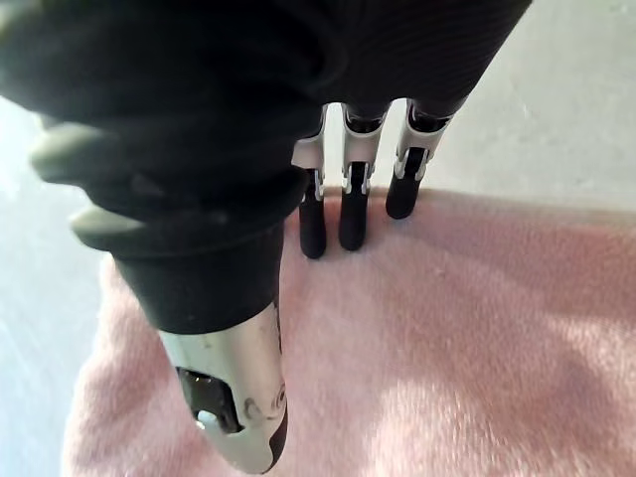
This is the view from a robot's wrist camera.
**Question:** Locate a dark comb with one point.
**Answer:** I can't find the dark comb in this picture.

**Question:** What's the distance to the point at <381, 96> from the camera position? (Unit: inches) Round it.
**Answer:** 3 inches.

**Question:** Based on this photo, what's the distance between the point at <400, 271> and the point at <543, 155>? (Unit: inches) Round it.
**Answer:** 3 inches.

